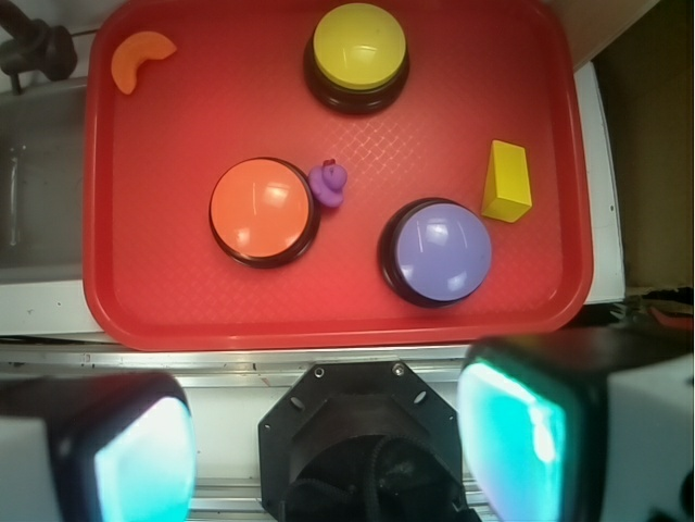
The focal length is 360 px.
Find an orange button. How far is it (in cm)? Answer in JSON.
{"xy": [264, 212], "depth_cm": 25.5}
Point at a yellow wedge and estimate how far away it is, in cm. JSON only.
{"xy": [507, 181], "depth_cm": 28.0}
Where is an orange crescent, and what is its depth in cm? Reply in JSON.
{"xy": [140, 57], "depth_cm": 28.1}
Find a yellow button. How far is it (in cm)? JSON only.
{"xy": [358, 54], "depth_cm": 26.3}
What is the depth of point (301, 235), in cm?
25.9
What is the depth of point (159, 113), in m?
0.289
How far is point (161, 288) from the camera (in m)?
0.282
